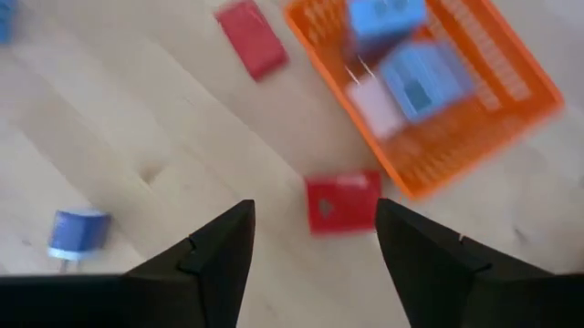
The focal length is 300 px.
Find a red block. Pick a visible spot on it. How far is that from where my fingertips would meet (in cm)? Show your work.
Where the fingertips would meet: pixel (319, 213), depth: about 10.9 cm
Red block: pixel (342, 202), depth: about 21.1 cm
Ahead = object depth - fingertip depth = 21.1 - 10.9 = 10.2 cm
Right of the fingertips: about 2.6 cm
Down from the fingertips: about 1.0 cm
Total distance = sqrt(ahead^2 + right^2 + down^2) = sqrt(10.2^2 + 2.6^2 + 1.0^2) = 10.6 cm
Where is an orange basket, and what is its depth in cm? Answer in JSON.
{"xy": [429, 87], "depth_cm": 19.0}
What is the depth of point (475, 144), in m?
0.196
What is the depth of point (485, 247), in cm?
6.8
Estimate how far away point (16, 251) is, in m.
0.257
